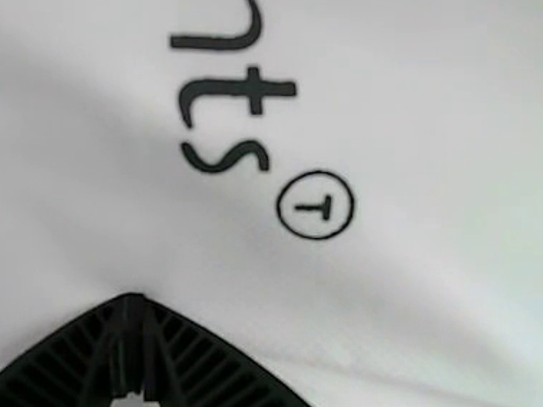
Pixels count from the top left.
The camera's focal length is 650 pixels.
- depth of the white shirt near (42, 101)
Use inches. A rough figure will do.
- Looks like 5 inches.
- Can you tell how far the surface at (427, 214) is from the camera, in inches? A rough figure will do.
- 6 inches.
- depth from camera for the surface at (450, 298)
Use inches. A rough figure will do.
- The camera is 6 inches from the surface at (450, 298).
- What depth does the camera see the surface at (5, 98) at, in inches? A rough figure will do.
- The camera is 5 inches from the surface at (5, 98).
